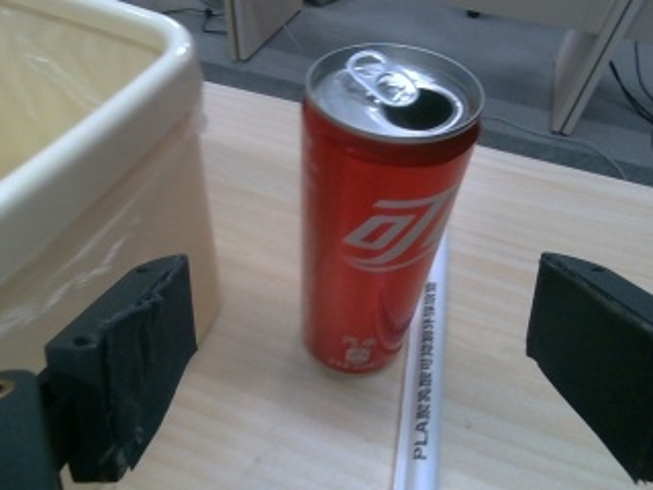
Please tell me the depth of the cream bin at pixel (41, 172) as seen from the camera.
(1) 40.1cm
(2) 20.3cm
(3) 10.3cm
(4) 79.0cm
(3) 10.3cm

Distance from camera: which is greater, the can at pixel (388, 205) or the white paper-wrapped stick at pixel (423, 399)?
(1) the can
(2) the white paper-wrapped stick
(2) the white paper-wrapped stick

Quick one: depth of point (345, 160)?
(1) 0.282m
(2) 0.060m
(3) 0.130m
(3) 0.130m

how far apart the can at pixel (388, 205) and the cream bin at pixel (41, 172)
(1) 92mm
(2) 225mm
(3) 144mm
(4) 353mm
(1) 92mm

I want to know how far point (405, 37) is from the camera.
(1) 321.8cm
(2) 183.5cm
(2) 183.5cm

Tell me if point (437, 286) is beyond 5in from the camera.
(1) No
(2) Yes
(2) Yes

